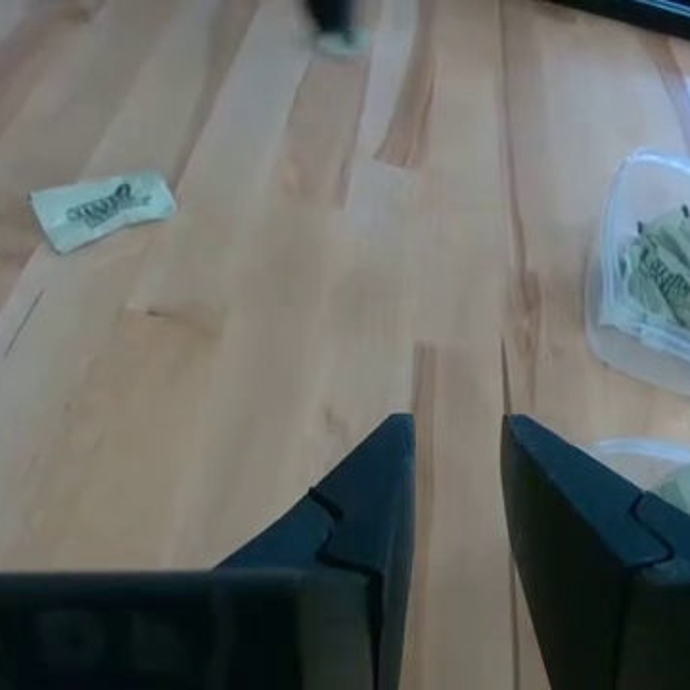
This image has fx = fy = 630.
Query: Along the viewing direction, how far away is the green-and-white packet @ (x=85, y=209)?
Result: Approximately 29.1 cm.
